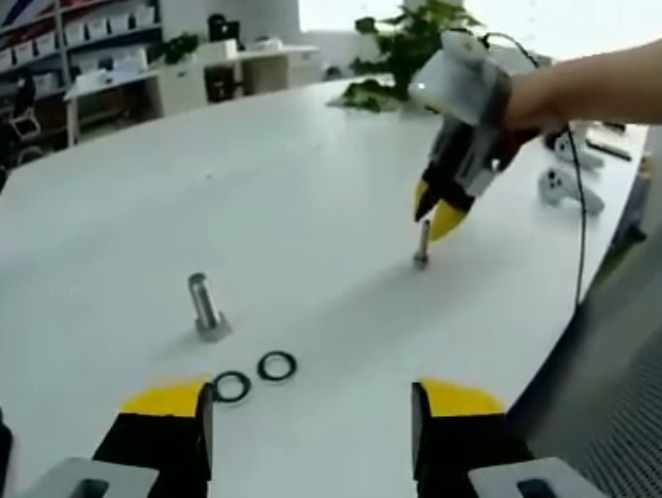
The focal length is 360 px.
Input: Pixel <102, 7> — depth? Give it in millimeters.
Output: approximately 3328 mm
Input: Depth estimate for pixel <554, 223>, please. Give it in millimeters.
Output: approximately 487 mm
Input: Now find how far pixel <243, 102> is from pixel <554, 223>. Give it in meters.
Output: approximately 1.029 m
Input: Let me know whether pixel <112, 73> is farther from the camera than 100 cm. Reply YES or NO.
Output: YES
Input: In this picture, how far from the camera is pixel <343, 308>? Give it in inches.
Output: approximately 14.3 in
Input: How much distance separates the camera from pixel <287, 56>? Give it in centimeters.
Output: approximately 304.7 cm
